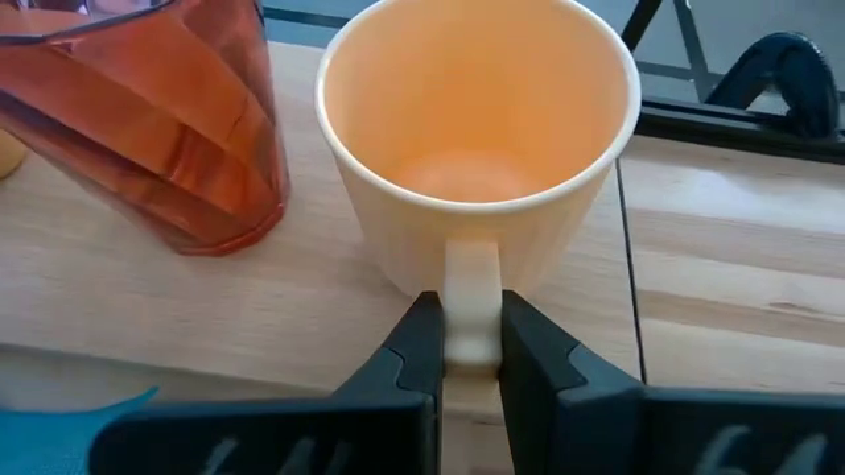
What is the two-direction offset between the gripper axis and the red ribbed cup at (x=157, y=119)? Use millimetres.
left: 86, up: 45
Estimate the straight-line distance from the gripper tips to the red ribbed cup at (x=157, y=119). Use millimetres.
101
